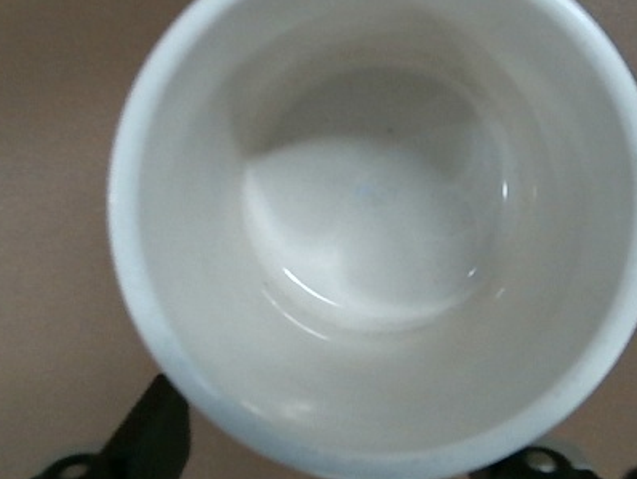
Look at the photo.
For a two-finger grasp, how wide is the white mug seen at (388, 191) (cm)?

around 9.7cm

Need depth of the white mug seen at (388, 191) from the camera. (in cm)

around 17.6cm

